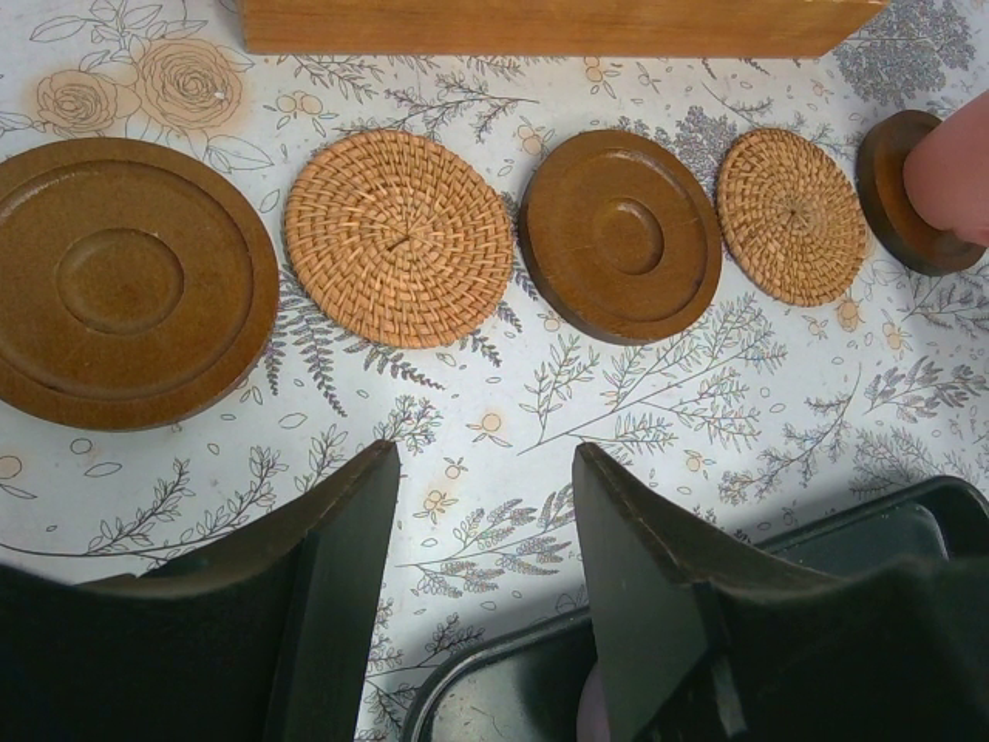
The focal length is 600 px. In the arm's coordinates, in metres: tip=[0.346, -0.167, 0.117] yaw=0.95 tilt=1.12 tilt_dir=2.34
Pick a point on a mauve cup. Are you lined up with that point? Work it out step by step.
Mauve cup: pixel (946, 170)
Spot straight below the gripper: (396, 475)
Gap right in the image ≈ 0.304 m
Gap up in the image ≈ 0.177 m
Image right, in the arm's axes = (cos(yaw), sin(yaw)) = (cos(0.95), sin(0.95)) = (0.582, 0.813)
Image up, in the arm's axes = (-sin(yaw), cos(yaw)) = (-0.813, 0.582)
Move = gap right * image right + gap up * image up = 0.304 * (0.582, 0.813) + 0.177 * (-0.813, 0.582) = (0.033, 0.350) m
Target = tip + move = (0.346, -0.167) + (0.033, 0.350) = (0.379, 0.183) m
Distance to move = sqrt(0.033^2 + 0.350^2) = 0.352 m
Lined up (within 0.02 m)? 0.352 >= 0.02, so no
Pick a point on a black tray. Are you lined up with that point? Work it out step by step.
Black tray: pixel (510, 688)
Spot straight below the gripper: (396, 475)
Gap right in the image ≈ 0.049 m
Gap up in the image ≈ -0.086 m
Image right, in the arm's axes = (cos(yaw), sin(yaw)) = (cos(0.95), sin(0.95)) = (0.582, 0.813)
Image up, in the arm's axes = (-sin(yaw), cos(yaw)) = (-0.813, 0.582)
Move = gap right * image right + gap up * image up = 0.049 * (0.582, 0.813) + (-0.086) * (-0.813, 0.582) = (0.098, -0.010) m
Target = tip + move = (0.346, -0.167) + (0.098, -0.010) = (0.444, -0.177) m
Distance to move = sqrt(0.098^2 + (-0.010)^2) = 0.099 m
Lined up (within 0.02 m)? 0.099 >= 0.02, so no
